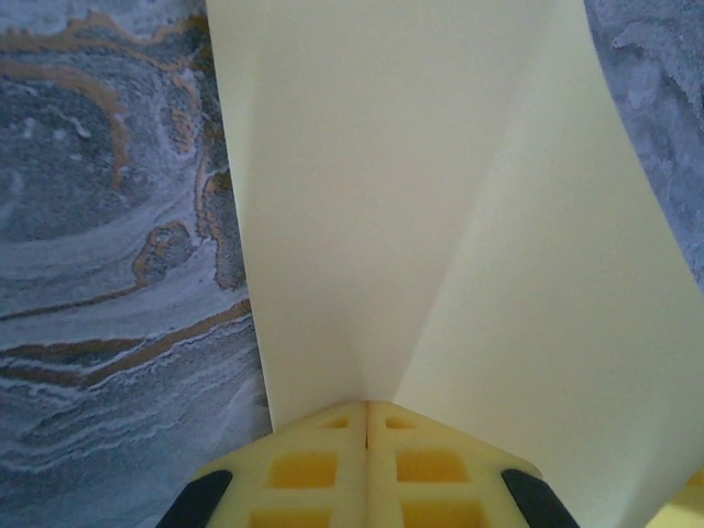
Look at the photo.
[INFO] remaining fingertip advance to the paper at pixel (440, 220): 0.9 in
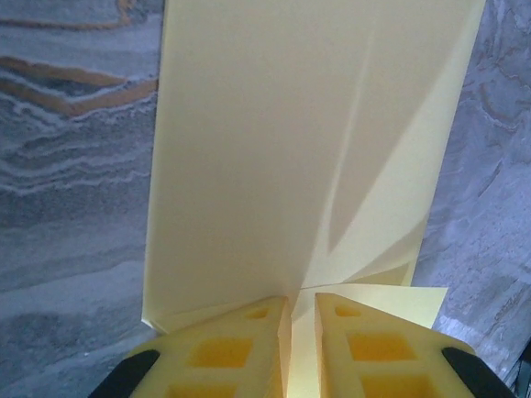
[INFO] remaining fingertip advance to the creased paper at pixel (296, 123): 0.3 in
